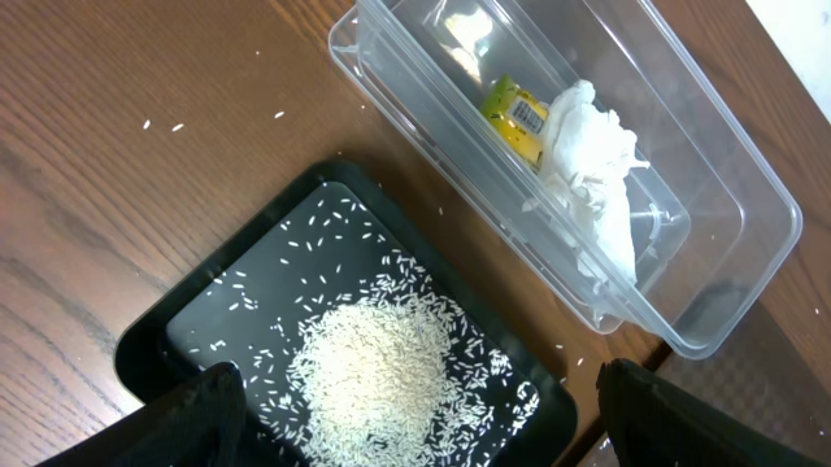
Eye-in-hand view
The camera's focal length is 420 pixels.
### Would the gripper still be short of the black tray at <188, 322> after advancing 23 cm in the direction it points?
Nope.

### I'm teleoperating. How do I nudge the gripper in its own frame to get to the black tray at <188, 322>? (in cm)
Go 15.3 cm left, 10.5 cm down and 15.5 cm forward.

